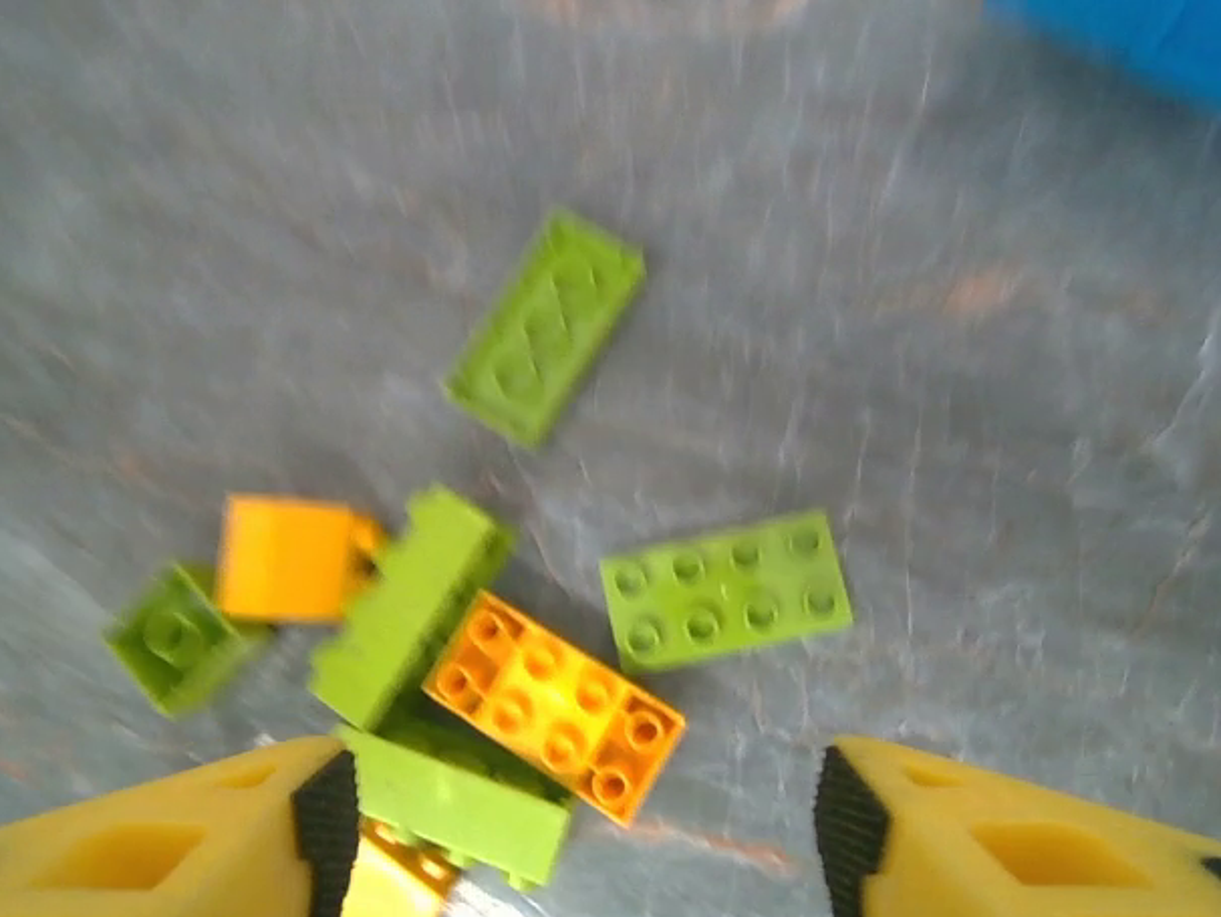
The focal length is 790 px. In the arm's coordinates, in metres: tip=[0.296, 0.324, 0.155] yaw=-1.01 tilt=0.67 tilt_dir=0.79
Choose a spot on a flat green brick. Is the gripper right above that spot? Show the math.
Flat green brick: pixel (726, 589)
Going straight down, the gripper lands at: (665, 695)
Gap right in the picture ≈ 0.017 m
Gap up in the picture ≈ 0.028 m
Picture right, in the arm's axes = (cos(yaw), sin(yaw)) = (cos(-1.01), sin(-1.01)) = (0.532, -0.847)
Picture up, in the arm's axes = (-sin(yaw), cos(yaw)) = (0.847, 0.532)
Move = gap right * picture right + gap up * picture up = 0.017 * (0.532, -0.847) + 0.028 * (0.847, 0.532) = (0.033, 0.000) m
New position = tip + move = (0.296, 0.324) + (0.033, 0.000) = (0.329, 0.324) m
Length of the move = sqrt(0.033^2 + 0.000^2) = 0.033 m
Lined up (within 0.02 m)? 0.033 >= 0.02, so no
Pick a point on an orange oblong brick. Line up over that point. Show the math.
Orange oblong brick: pixel (553, 706)
Going straight down, the gripper lands at: (665, 695)
Gap right in the picture ≈ -0.029 m
Gap up in the picture ≈ -0.002 m
Picture right, in the arm's axes = (cos(yaw), sin(yaw)) = (cos(-1.01), sin(-1.01)) = (0.532, -0.847)
Picture up, in the arm's axes = (-sin(yaw), cos(yaw)) = (0.847, 0.532)
Move = gap right * picture right + gap up * picture up = -0.029 * (0.532, -0.847) + (-0.002) * (0.847, 0.532) = (-0.017, 0.023) m
New position = tip + move = (0.296, 0.324) + (-0.017, 0.023) = (0.279, 0.347) m
Length of the move = sqrt((-0.017)^2 + 0.023^2) = 0.029 m
Already lined up (within 0.02 m)? 0.029 >= 0.02, so no
